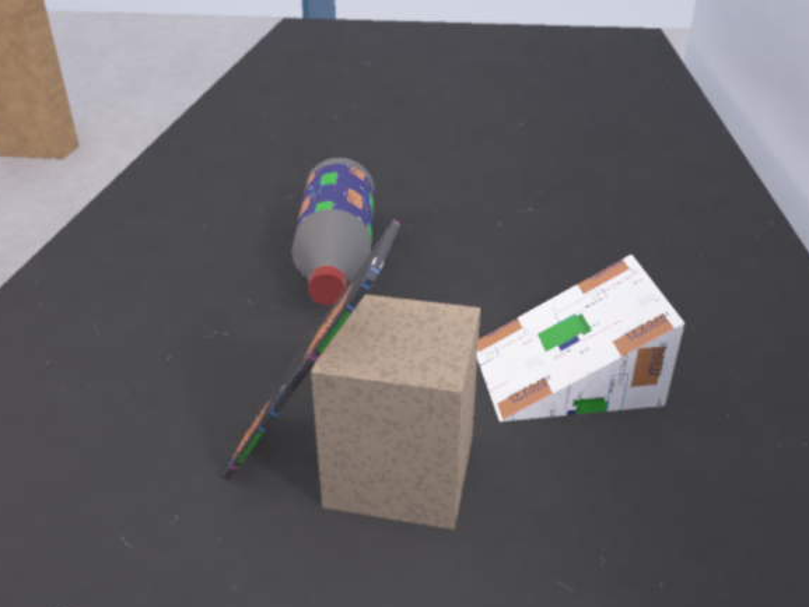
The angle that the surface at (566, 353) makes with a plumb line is 59 deg.
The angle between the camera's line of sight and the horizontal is 34 deg.
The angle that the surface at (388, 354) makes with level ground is 0 deg.
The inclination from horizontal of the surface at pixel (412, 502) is 90 deg.
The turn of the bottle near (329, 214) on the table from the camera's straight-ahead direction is 1 deg.
